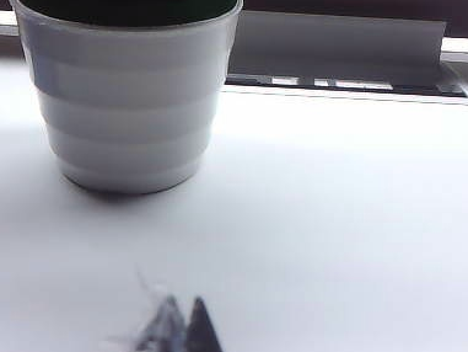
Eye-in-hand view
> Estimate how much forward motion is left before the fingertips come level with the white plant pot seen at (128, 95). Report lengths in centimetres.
24.1 cm.
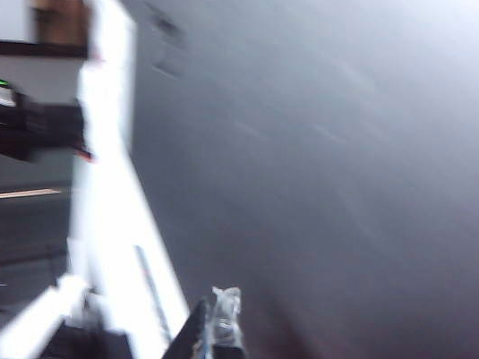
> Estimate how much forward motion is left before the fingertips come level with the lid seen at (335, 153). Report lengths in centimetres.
4.5 cm.
